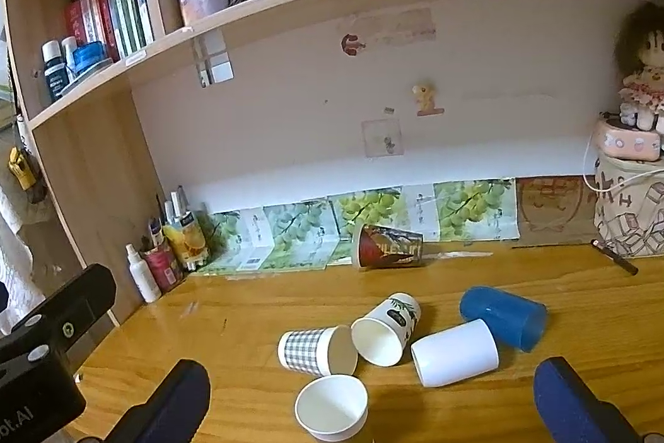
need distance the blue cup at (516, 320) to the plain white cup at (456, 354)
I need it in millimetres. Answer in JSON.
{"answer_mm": 81}
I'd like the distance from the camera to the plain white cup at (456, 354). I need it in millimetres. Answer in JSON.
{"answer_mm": 411}
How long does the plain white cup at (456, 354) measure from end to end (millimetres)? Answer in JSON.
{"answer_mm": 92}
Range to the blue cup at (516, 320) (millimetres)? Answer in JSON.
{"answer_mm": 422}
